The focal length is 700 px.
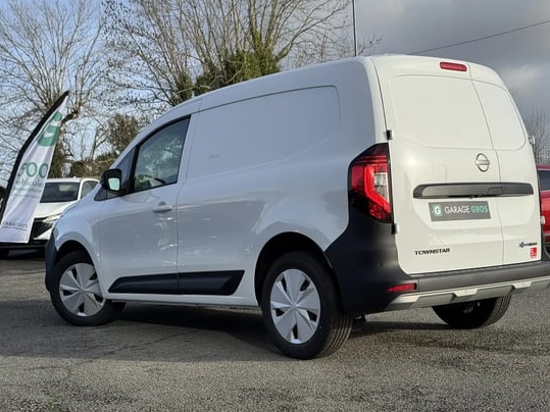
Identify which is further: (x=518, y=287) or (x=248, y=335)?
(x=248, y=335)

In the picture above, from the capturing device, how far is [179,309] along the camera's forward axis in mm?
8125

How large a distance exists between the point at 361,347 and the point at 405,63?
7.14 feet

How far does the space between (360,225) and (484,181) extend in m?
1.05

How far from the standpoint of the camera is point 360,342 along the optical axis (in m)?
5.65

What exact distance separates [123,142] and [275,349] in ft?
88.6

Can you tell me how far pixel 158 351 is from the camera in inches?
223

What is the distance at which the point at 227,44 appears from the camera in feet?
85.0

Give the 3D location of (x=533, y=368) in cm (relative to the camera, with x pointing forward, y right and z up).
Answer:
(459, 169, -106)

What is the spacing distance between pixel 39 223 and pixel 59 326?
26.6ft

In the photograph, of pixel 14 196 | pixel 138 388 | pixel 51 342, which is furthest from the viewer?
pixel 14 196

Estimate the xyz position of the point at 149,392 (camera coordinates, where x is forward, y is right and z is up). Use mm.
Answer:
(4409, -785, -1165)

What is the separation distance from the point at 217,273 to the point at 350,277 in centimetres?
140

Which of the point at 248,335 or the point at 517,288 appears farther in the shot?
the point at 248,335

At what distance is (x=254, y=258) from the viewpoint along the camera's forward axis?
17.4 ft

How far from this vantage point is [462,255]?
479 cm

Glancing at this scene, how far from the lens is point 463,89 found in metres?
5.18

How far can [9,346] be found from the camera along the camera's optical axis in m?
6.04

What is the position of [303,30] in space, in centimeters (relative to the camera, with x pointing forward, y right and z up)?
(2690, 109, 673)

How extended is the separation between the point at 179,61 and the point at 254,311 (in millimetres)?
19690

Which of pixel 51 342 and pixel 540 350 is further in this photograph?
pixel 51 342

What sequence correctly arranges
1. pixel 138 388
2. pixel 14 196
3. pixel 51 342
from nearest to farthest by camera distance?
pixel 138 388 < pixel 51 342 < pixel 14 196

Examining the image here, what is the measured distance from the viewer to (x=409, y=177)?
461cm
